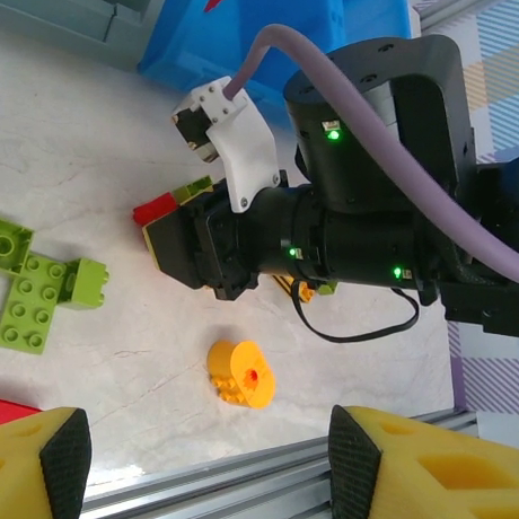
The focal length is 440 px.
To separate the green brick @ x=0, y=248 from the gripper, is it good advice to move the green brick @ x=0, y=248 toward the camera image's left? yes
To put the green brick @ x=0, y=248 at the image centre by sliding the object itself, should it move right or left? right
